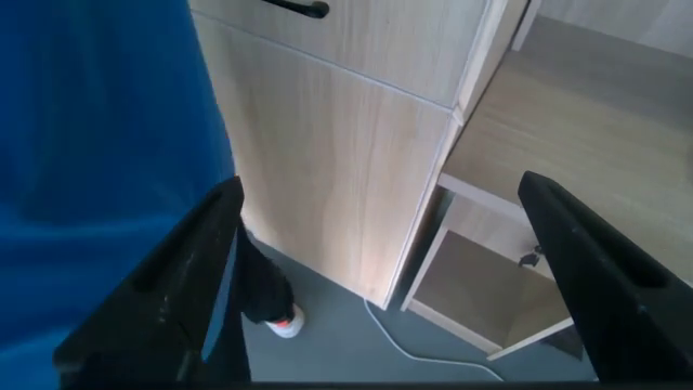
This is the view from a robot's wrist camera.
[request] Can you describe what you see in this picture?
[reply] Between two black gripper fingers there is light wood-look furniture with open compartments, a white cable on a grey floor, and a person's foot beside a large blue surface on the left.
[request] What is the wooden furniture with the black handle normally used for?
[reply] Storing things
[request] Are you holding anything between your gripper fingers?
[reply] No, there is nothing held between the gripper fingers.
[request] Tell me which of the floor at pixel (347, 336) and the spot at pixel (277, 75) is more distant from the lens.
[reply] The floor at pixel (347, 336)
